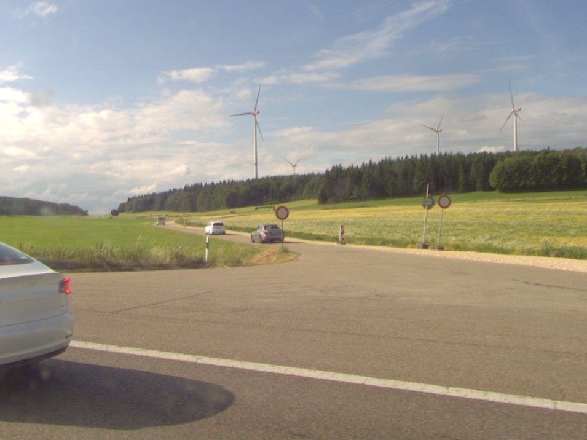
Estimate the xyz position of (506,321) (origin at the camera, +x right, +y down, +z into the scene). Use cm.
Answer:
(327, 154, 1025)

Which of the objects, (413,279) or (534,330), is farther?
(413,279)

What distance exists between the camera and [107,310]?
404 inches

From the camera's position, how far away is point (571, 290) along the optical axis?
50.2 ft

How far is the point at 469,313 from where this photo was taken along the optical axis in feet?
36.6

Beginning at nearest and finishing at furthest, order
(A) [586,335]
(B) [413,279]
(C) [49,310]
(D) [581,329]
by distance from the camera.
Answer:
(C) [49,310], (A) [586,335], (D) [581,329], (B) [413,279]

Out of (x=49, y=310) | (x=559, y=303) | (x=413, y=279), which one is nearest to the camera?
(x=49, y=310)

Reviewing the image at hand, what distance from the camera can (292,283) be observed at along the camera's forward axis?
52.0 feet

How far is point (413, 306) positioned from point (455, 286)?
4.05m

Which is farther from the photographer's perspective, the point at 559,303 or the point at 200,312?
the point at 559,303

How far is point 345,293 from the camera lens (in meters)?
13.8

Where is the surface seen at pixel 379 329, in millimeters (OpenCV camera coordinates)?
(1203, 1530, 9136)

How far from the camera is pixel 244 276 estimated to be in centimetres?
1825

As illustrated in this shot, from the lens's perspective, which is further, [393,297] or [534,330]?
[393,297]

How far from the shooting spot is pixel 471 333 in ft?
29.6

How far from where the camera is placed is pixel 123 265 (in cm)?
2122

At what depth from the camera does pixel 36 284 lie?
16.9 feet

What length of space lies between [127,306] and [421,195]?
2666cm

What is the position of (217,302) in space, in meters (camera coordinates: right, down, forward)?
(-1.53, 1.58, 11.92)

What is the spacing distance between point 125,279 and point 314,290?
5.95m

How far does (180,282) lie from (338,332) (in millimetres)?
8081

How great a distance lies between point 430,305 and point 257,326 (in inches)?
170

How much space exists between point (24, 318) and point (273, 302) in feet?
24.6
